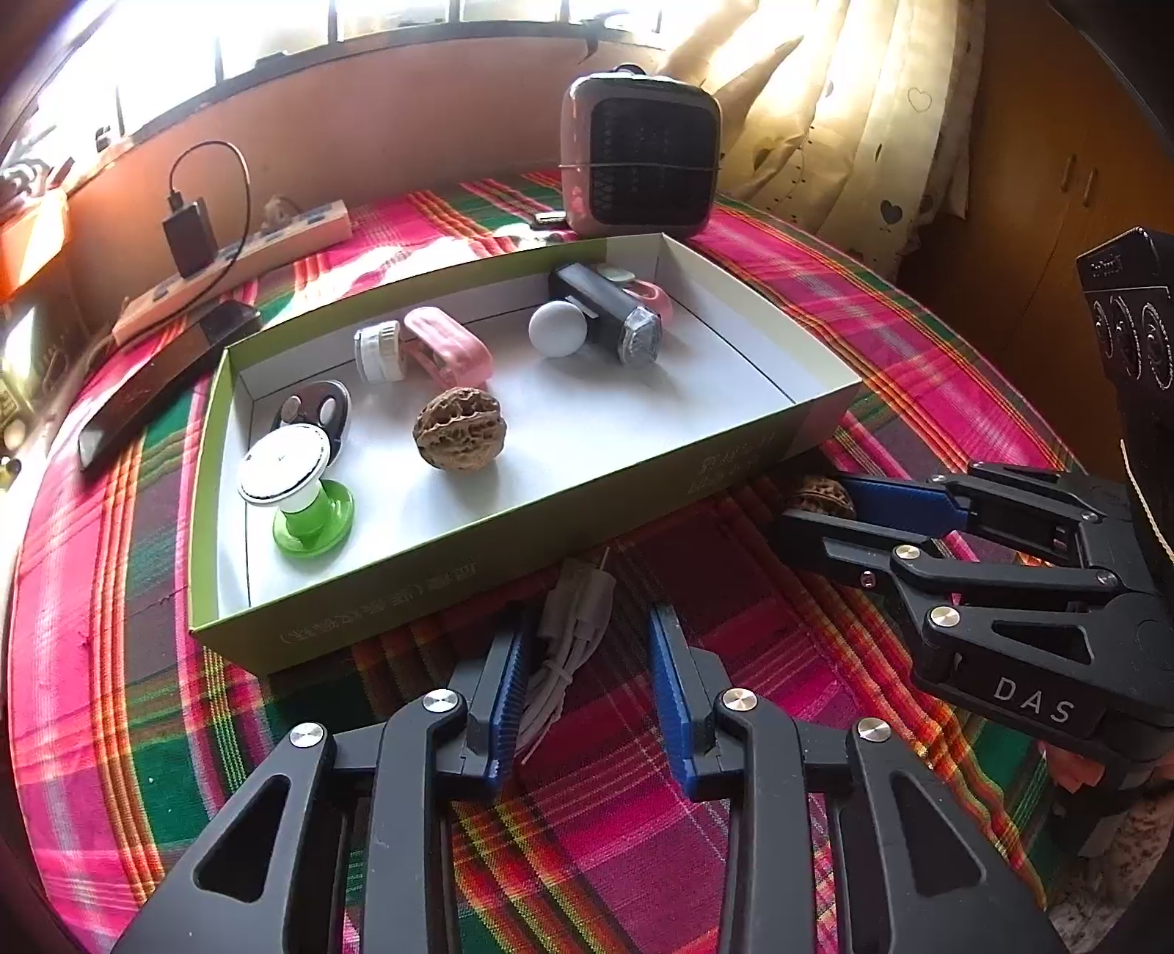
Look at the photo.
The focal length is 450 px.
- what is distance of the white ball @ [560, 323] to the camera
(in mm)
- ~189 mm
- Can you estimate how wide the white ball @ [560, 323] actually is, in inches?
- ~1.0 in
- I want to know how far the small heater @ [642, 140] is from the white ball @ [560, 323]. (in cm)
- ~17.9 cm
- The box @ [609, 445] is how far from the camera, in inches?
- ~6.8 in
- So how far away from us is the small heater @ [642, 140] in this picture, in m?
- ~0.235 m
